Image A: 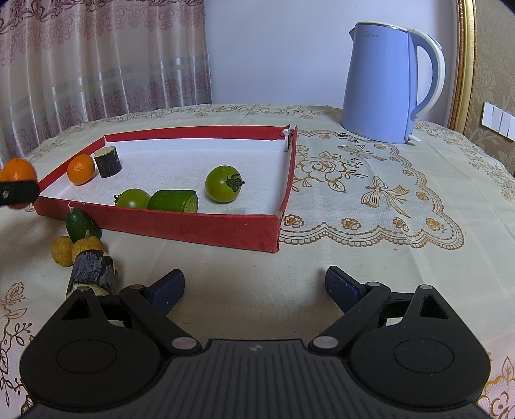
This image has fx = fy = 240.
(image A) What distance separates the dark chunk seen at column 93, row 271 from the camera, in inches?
4.9
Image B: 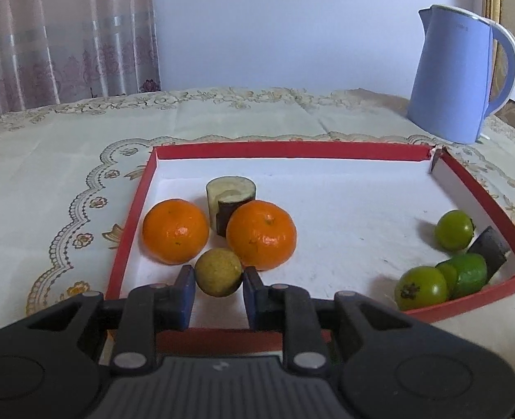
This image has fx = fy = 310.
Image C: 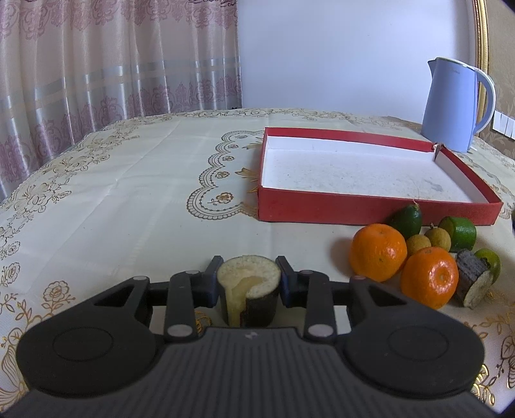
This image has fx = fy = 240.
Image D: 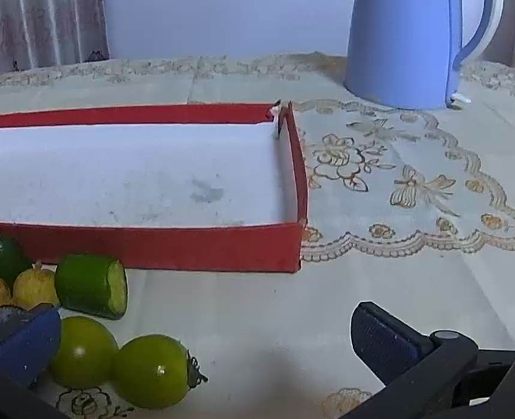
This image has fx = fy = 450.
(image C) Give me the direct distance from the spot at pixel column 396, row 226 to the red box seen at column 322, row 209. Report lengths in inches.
2.7
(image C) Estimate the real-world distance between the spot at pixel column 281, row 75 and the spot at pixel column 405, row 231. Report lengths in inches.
47.1
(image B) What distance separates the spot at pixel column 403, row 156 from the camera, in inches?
12.4
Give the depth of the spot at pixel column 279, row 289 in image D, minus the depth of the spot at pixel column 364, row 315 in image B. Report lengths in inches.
6.7
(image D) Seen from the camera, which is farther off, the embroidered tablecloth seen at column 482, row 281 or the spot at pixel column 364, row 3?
spot at pixel column 364, row 3
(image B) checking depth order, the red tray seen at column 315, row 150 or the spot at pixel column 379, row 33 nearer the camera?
red tray seen at column 315, row 150
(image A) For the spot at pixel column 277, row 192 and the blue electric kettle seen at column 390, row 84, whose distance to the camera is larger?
blue electric kettle seen at column 390, row 84
